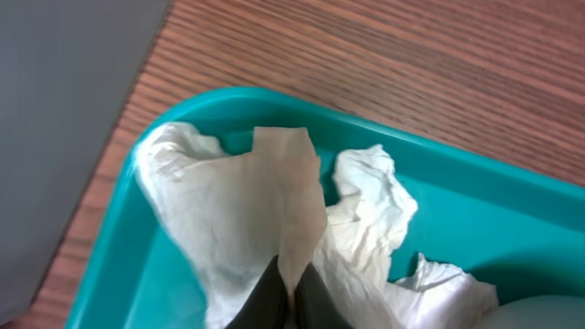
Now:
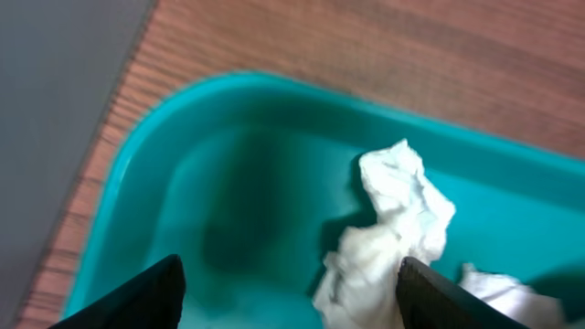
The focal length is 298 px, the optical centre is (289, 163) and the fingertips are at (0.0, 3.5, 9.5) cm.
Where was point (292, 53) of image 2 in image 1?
[285, 66]
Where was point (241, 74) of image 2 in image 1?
[241, 85]
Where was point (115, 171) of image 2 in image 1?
[127, 167]
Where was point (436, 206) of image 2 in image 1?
[402, 202]
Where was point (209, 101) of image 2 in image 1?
[212, 109]
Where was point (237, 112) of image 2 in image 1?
[236, 119]
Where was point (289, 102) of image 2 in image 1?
[281, 112]
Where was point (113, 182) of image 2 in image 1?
[125, 177]
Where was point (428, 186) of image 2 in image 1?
[396, 185]
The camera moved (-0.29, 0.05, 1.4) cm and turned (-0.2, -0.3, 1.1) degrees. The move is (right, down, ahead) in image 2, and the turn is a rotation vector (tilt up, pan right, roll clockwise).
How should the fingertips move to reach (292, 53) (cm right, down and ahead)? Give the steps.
Match in image 1: (285, 66)
Lens distortion: small
Without the rotation = (285, 66) rotated by (0.2, 0.3, -1.1) degrees = (285, 65)
Shift in y = 65 - 53 = 12 px
Pixels from centre = 65 - 163 = -98 px
Depth = (focal length * move down - pixels from centre * move ahead) / shift = (298 * 0.05 - (-98) * 1.4) / 12 = (14.9 - (-137.2)) / 12 = 152.1 / 12 = 12.7 cm
Right of the camera = (x - centre x) * depth / focal length = (292 - 289) * 12.7 / 298 = 0.1 cm
Down from the camera = (y - centre y) * depth / focal length = (53 - 163) * 12.7 / 298 = -4.7 cm
Offset = (right, down, depth) - fingertips = (0.1, -4.7, 12.7) - (0.0, 3.5, 9.5) = (0.1, -8.2, 3.2) cm
Between the fingers? no
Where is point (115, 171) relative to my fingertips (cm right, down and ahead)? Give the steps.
Match in image 1: (127, 167)
Lens distortion: small
Without the rotation = (127, 167) rotated by (0.2, 0.3, -1.1) degrees = (129, 169)
Shift in x = 129 - 115 = 14 px
Pixels from centre = 129 - 289 = -160 px
Depth = (focal length * move right - pixels from centre * move ahead) / shift = (298 * (-0.29) - (-160) * 1.4) / 14 = (-86.42 - (-224)) / 14 = 137.58 / 14 = 9.8 cm
Right of the camera = (x - centre x) * depth / focal length = (115 - 289) * 9.8 / 298 = -5.7 cm
Down from the camera = (y - centre y) * depth / focal length = (171 - 163) * 9.8 / 298 = 0.3 cm
Offset = (right, down, depth) - fingertips = (-5.7, 0.3, 9.8) - (0.0, 3.5, 9.5) = (-5.7, -3.2, 0.3) cm
Between the fingers? no
